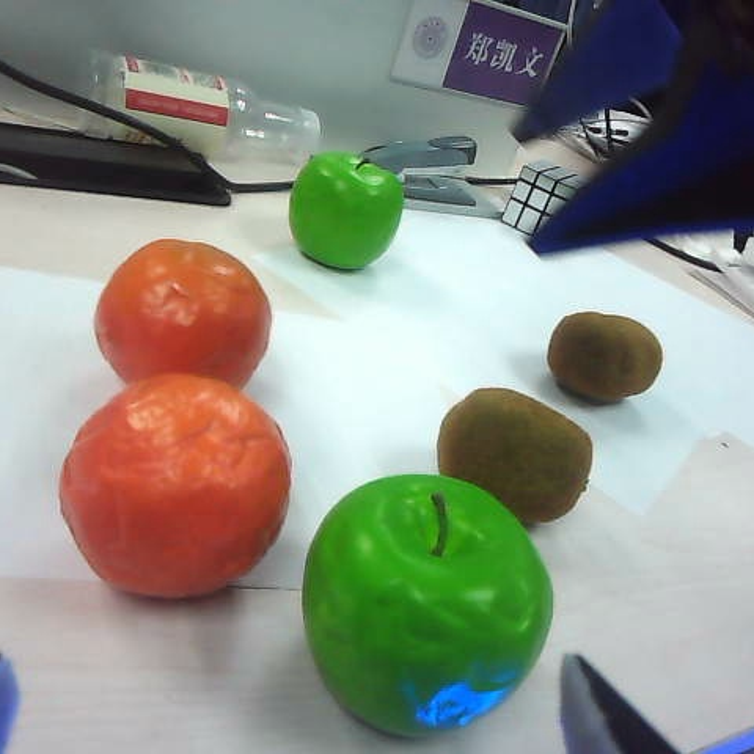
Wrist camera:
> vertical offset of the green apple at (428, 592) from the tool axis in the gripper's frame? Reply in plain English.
The up/down offset of the green apple at (428, 592) from the tool axis, in gripper coordinates, is 2.9 inches down.
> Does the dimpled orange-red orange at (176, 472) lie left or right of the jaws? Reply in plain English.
Relative to the gripper, the dimpled orange-red orange at (176, 472) is on the left.
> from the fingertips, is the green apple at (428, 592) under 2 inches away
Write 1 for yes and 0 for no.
0
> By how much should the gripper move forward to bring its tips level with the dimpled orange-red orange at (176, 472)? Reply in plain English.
Along the tool axis, the dimpled orange-red orange at (176, 472) sits beyond the tool tip by 4.7 inches.
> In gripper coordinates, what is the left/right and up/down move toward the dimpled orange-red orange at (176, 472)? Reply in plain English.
Aligning the claw with the dimpled orange-red orange at (176, 472) in the gripper's own frame takes 1.9 inches left and 2.2 inches down.
